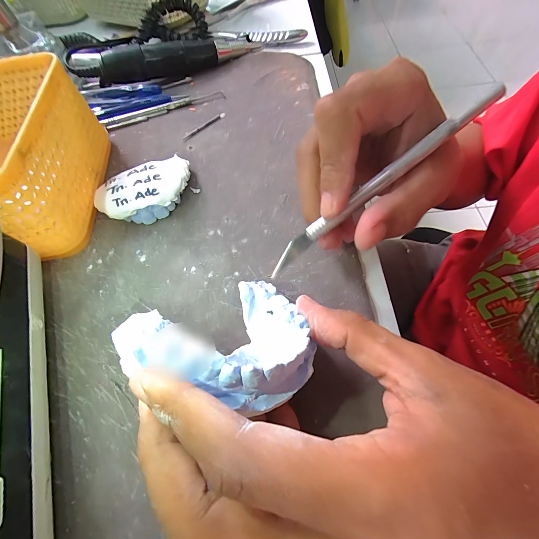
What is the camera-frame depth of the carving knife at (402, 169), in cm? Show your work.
Opposite edges: (277, 263), (504, 85)
Real span across the view ~ 14.0 cm
Span in the image = sqrt((504 - 277)**2 + (263 - 85)**2) = 288 px
Focal length ~ 270 px
Depth = focal length * real span / span in the image = 270 * 14.0 / 288 = 13.1 cm
